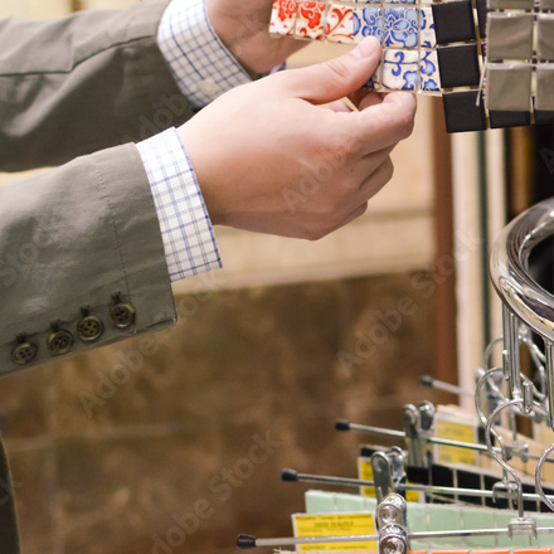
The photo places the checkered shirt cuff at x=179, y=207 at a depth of 39.1 inches.
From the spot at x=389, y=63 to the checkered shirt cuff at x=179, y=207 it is 6.8 inches.
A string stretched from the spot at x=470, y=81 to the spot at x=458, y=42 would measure 0.8 inches.
